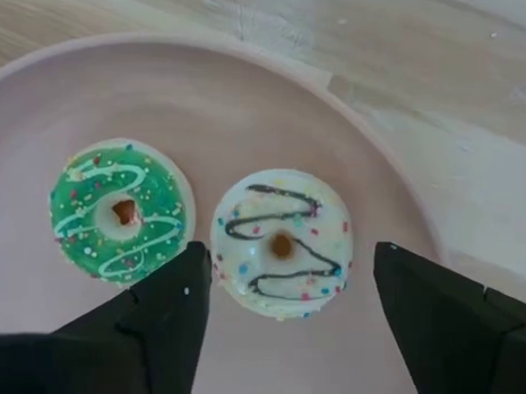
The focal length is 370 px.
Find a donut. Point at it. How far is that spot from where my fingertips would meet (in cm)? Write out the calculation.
Where the fingertips would meet: pixel (294, 256), depth ≈ 10.9 cm
Donut: pixel (282, 239), depth ≈ 11.7 cm
Forward = object depth - fingertip depth = 11.7 - 10.9 = 0.8 cm
Right of the fingertips ≈ -0.3 cm
Down from the fingertips ≈ -0.4 cm
Distance = √(forward² + right² + down²) = √(0.8² + (-0.3)² + (-0.4)²) = 0.9 cm
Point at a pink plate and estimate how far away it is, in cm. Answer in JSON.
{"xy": [196, 98], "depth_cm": 12.0}
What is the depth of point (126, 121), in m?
0.126
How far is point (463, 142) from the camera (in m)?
0.129
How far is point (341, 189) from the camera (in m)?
0.117
